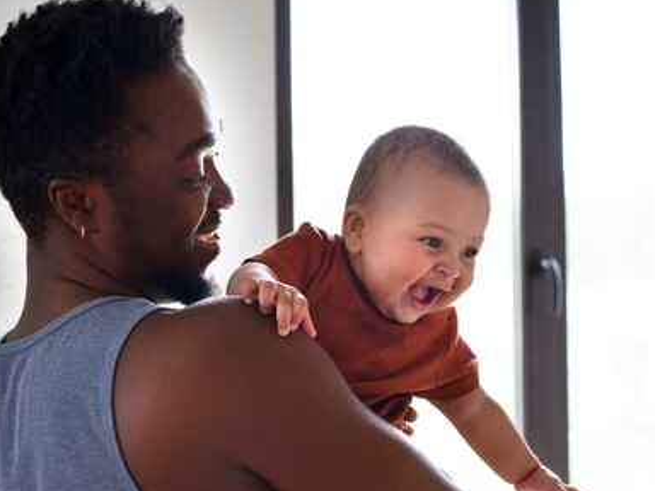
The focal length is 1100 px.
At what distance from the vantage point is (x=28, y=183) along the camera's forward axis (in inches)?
41.7

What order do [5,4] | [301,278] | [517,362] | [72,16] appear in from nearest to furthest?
[72,16], [301,278], [5,4], [517,362]

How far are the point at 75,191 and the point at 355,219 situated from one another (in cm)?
47

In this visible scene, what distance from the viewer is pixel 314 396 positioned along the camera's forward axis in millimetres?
936

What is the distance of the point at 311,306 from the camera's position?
4.45 ft

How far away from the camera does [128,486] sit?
3.02ft

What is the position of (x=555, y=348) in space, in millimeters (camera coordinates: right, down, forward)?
(564, 256, 2741)

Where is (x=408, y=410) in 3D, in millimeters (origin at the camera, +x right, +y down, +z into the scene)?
(106, 216, 1446)

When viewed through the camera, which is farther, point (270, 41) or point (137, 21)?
point (270, 41)

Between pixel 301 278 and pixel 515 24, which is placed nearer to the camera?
pixel 301 278

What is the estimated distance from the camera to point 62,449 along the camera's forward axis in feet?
3.10

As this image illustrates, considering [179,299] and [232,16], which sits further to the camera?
[232,16]

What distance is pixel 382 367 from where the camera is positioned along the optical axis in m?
1.37

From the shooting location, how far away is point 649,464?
9.80 feet

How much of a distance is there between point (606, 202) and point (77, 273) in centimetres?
209

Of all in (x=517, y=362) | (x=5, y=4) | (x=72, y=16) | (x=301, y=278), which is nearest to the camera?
(x=72, y=16)

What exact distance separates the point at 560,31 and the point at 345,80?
0.60m

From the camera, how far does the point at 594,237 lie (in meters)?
2.87

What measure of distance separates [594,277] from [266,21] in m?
1.15

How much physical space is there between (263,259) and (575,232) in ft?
5.47

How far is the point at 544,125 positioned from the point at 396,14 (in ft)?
1.51

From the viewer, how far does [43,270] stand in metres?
1.06

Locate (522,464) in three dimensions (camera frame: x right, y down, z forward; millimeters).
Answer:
(272, 305, 1532)
